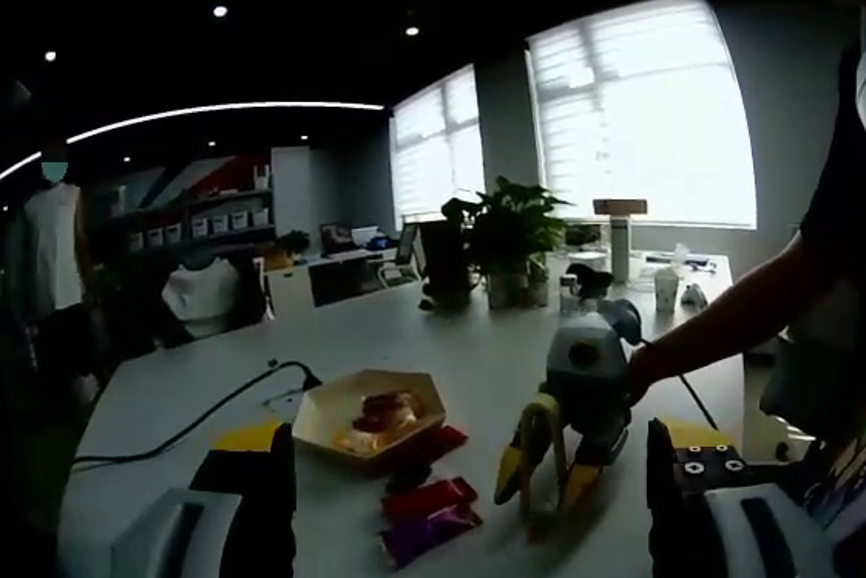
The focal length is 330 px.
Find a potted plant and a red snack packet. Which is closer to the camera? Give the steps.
Potted plant: at (510, 227), depth ≈ 88.4 cm
Red snack packet: at (409, 506), depth ≈ 23.8 cm
Comparison: 23.8 < 88.4
Answer: red snack packet
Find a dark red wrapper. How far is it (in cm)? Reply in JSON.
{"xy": [406, 541], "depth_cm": 19.8}
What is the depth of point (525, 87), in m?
2.408
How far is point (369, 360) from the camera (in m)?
0.603
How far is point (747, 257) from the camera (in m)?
1.575
